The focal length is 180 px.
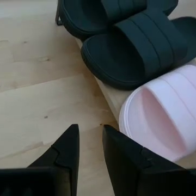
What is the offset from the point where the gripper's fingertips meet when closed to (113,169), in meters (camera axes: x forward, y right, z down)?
(-0.023, 0.012, 0.015)

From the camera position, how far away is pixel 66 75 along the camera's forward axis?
0.947ft

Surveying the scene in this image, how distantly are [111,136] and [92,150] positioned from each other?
6.93 inches

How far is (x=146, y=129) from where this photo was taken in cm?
22.1

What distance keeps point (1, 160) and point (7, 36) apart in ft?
0.661

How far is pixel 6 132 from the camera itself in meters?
0.222

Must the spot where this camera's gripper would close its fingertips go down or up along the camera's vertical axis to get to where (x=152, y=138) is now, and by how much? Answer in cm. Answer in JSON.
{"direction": "down", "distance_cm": 2.8}

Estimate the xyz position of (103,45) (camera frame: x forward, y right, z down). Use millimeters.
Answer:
(247, 6, -73)

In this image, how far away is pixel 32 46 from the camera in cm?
29.0

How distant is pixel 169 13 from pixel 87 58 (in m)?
0.180

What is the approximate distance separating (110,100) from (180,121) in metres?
0.084

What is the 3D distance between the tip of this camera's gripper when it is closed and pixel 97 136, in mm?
160

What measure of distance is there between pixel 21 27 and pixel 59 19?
0.072 m

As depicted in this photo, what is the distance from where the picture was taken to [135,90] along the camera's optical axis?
23.2cm

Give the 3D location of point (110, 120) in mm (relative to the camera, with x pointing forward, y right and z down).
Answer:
(284, 18, 35)

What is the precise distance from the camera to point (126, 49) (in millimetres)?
243

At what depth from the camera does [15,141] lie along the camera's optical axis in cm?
22.1

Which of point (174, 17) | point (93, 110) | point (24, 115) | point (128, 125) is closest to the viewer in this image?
point (128, 125)

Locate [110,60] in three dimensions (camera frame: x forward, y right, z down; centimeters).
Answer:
(24.1, 1.5, -5.0)

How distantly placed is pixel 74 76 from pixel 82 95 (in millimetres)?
35

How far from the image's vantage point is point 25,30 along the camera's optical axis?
29.8 centimetres

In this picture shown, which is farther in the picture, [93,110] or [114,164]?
[93,110]

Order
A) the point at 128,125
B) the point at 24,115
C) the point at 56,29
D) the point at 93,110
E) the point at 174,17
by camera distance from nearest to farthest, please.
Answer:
1. the point at 128,125
2. the point at 24,115
3. the point at 93,110
4. the point at 56,29
5. the point at 174,17

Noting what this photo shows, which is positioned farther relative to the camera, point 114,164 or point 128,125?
point 128,125

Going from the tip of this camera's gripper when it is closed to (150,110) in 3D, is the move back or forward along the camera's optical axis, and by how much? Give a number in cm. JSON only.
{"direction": "forward", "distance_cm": 11.5}

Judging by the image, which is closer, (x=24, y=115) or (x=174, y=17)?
(x=24, y=115)

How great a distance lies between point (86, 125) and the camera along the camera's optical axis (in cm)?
26.6
